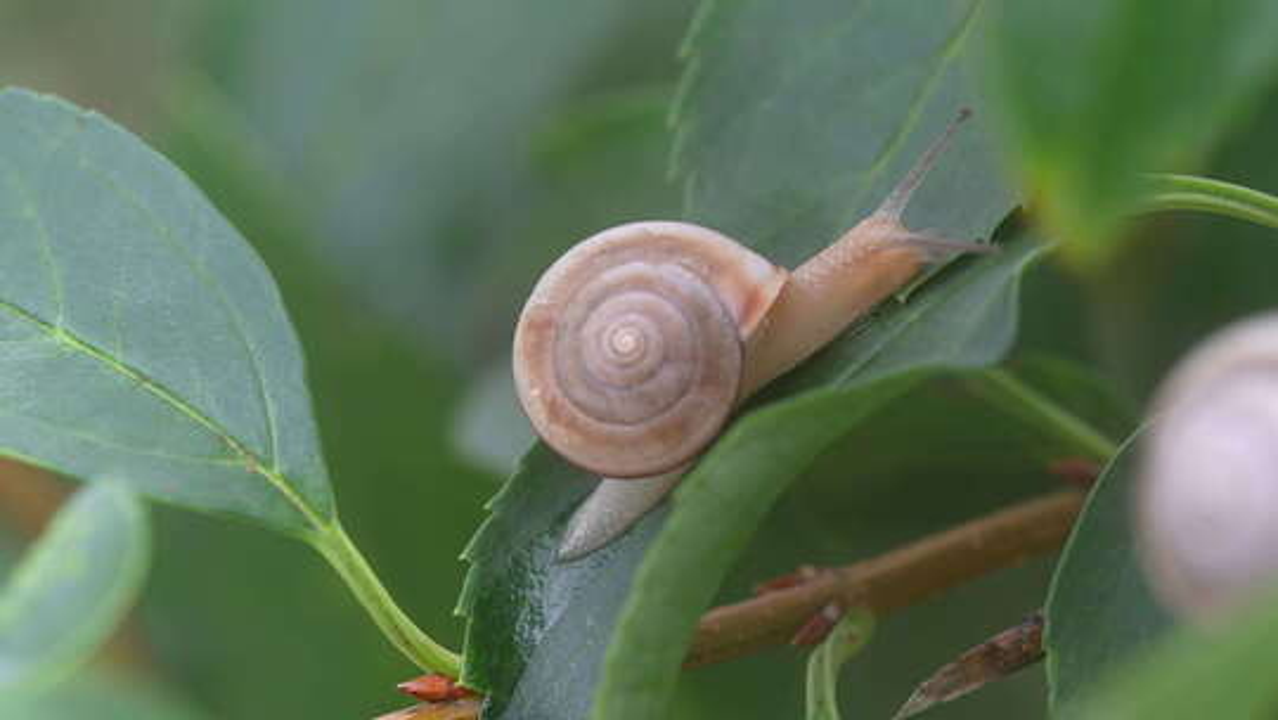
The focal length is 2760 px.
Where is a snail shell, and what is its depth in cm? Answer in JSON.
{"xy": [640, 344], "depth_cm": 18.1}
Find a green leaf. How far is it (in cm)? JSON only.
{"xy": [1099, 593], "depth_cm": 15.9}
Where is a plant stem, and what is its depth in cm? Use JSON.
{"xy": [891, 576], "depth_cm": 17.7}
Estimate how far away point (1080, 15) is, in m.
0.13
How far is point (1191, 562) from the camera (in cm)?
13.3
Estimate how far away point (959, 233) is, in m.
0.17
